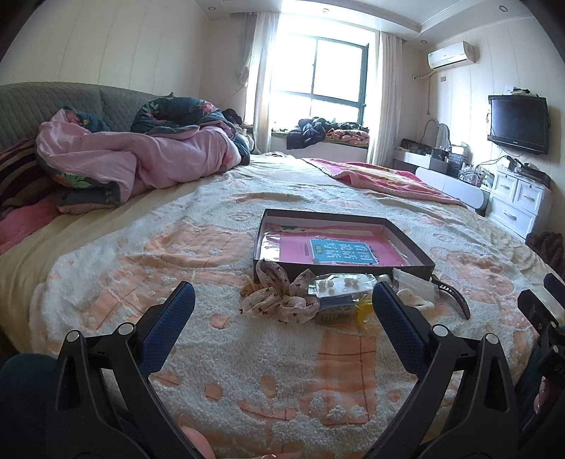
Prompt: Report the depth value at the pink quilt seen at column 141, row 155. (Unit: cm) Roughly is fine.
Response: 61 centimeters.

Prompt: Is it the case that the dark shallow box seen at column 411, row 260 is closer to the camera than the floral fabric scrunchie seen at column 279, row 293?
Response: No.

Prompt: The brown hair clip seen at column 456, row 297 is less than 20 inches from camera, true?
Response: Yes.

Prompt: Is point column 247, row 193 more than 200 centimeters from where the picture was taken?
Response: No.

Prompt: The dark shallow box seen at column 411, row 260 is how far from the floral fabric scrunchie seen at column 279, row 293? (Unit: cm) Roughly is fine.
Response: 28 centimeters.

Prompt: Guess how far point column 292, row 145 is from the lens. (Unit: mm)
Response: 2806 millimeters.

